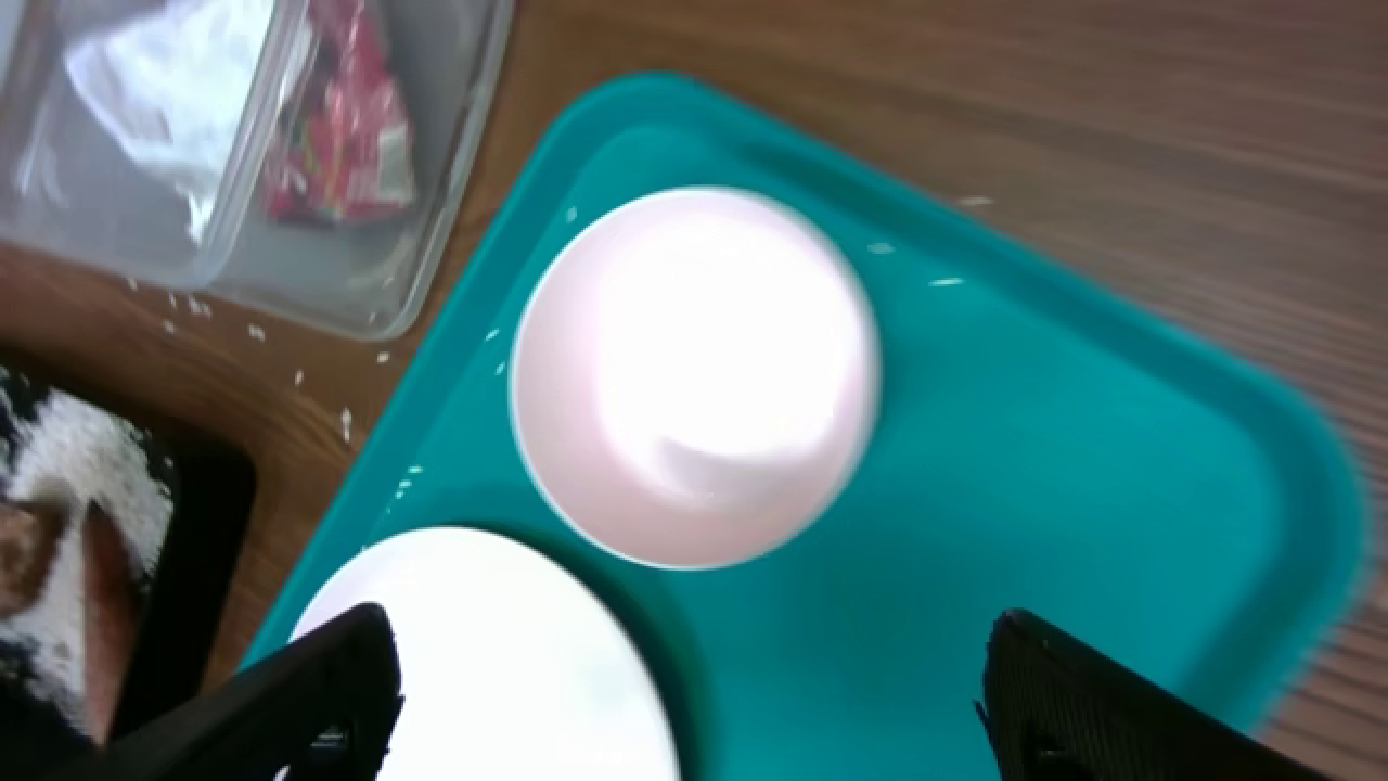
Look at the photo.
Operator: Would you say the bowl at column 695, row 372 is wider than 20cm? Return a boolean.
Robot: false
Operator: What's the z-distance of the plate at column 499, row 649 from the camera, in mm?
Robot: 277mm
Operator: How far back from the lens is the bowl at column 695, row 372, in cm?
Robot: 26.1cm
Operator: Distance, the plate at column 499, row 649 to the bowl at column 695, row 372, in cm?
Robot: 13.5cm
